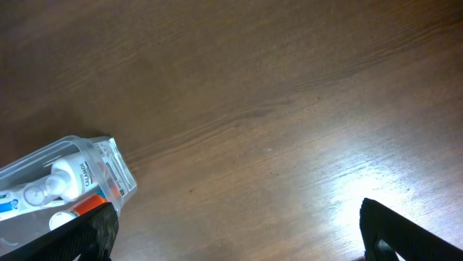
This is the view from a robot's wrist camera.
Along the approach axis only, how far from the fingertips to the white bottle at (x=69, y=181)? [cm] Reply in plain English. Answer: The white bottle at (x=69, y=181): 18 cm.
Sideways adjustment for the white bottle at (x=69, y=181)? [cm] Reply in plain English. Answer: 21 cm left or so.
